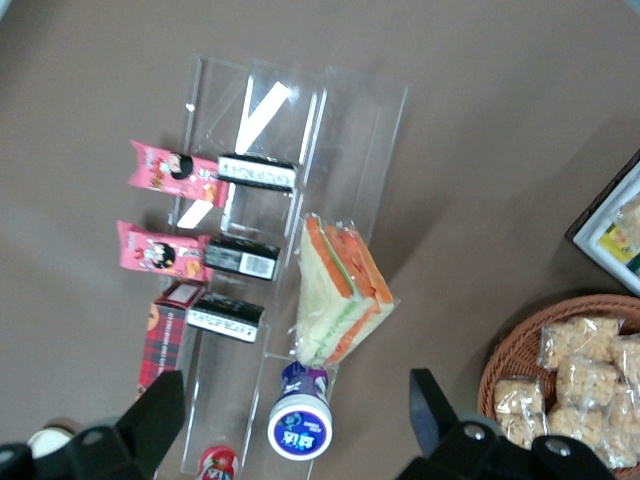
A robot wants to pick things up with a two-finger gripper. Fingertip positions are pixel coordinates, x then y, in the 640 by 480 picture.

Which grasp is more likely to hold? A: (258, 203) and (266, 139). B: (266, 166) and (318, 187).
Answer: A

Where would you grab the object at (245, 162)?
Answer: [[259, 196], [265, 147]]

